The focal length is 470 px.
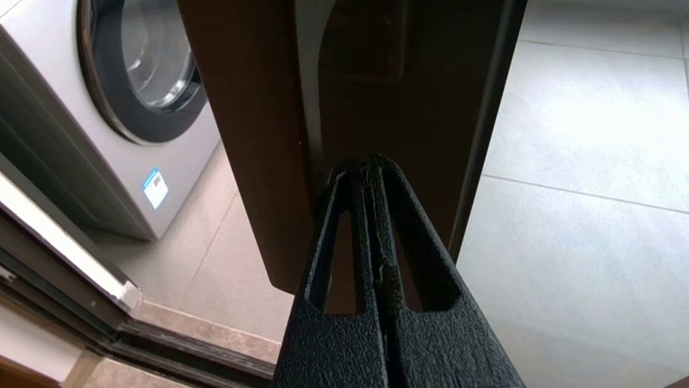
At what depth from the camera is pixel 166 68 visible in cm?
106.3

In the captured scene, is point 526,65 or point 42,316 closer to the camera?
point 42,316

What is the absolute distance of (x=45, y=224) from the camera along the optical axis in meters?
0.84

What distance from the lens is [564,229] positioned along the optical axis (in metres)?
1.16

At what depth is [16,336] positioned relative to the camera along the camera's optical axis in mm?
842

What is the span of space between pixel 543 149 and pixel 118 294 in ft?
3.74

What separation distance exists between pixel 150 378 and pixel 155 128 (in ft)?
1.83

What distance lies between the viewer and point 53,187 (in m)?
1.10

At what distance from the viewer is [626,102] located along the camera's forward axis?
1322 mm

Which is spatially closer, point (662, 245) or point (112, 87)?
point (112, 87)

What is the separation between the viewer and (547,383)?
0.99m

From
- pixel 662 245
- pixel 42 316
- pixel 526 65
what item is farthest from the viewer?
pixel 526 65

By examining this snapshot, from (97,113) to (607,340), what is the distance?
114.6 cm

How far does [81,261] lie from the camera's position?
3.087 feet

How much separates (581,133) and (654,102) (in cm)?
22.9

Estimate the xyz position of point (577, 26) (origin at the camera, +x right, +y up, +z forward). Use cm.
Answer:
(72.7, 52.5, 148.5)

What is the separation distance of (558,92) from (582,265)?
1.724 ft

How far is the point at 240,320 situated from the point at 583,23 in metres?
1.35

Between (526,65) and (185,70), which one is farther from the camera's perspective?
(526,65)

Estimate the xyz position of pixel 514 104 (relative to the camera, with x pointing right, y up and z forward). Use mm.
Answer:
(485, 256, 1361)

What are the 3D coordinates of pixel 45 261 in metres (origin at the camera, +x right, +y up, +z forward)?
(-0.560, -0.126, 0.846)

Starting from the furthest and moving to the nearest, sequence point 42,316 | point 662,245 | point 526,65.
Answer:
1. point 526,65
2. point 662,245
3. point 42,316

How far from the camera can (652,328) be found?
40.37 inches
